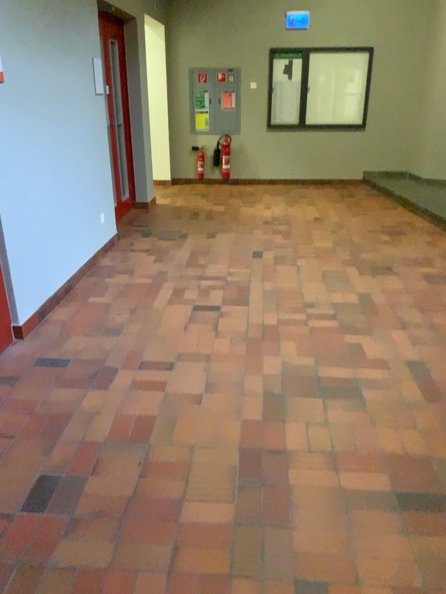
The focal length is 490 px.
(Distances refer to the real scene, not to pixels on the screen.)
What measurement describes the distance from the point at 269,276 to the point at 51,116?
2.06m

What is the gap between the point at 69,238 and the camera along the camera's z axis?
12.6 feet

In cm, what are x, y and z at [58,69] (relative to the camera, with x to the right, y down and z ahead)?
(-117, -157, 351)

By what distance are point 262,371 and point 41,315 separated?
1642mm

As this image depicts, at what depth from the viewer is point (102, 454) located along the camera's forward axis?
2.12 metres

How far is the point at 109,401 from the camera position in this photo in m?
2.49

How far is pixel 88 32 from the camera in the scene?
13.4ft

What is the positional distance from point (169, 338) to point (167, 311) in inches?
16.7

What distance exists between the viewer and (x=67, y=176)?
12.3 ft

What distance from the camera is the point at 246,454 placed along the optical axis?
212 centimetres

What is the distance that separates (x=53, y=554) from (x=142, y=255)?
10.7ft

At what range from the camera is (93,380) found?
267 cm

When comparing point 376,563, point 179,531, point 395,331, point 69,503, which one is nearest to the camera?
point 376,563

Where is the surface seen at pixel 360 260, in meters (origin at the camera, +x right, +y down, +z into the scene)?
(1.27, -0.28, 4.55)

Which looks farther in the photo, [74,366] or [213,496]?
[74,366]

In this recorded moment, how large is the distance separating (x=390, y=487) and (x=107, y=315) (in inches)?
85.7

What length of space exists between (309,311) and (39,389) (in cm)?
186

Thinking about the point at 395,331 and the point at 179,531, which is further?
the point at 395,331

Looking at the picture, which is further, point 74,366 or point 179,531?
point 74,366

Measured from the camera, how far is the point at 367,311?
138 inches

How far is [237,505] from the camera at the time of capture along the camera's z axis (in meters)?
1.86

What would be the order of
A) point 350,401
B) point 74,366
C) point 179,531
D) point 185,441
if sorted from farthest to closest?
point 74,366
point 350,401
point 185,441
point 179,531

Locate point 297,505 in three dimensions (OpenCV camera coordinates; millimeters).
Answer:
(283, 811, 1855)
